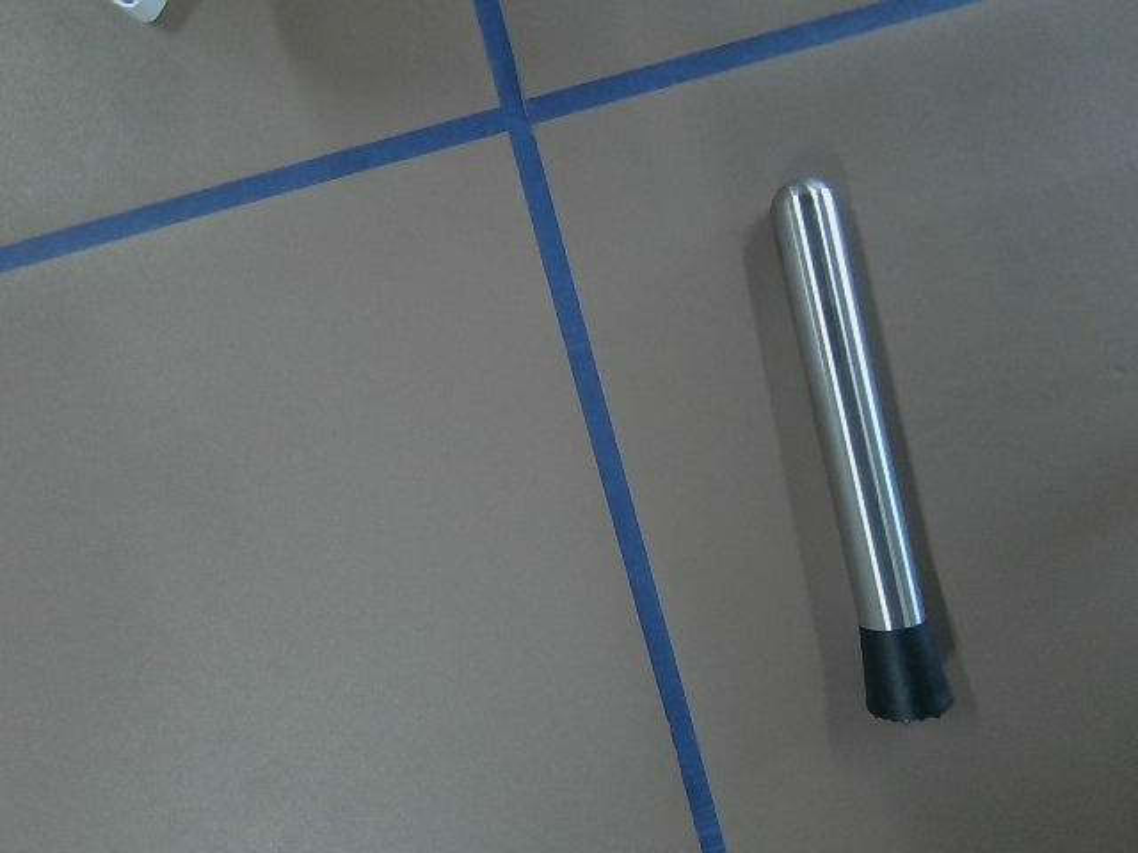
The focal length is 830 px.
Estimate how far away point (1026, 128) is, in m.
0.323
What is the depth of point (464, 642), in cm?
33.9
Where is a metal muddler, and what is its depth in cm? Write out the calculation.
Pixel: (907, 688)
Endpoints: (789, 184), (913, 718)
Size in the image = sqrt((913 - 789)**2 + (718 - 184)**2) = 548 px
True size ~ 21.0 cm
Distance = focal length * true size / size in the image = 830 * 21.0 / 548 = 31.8 cm
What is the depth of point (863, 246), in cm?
32.7
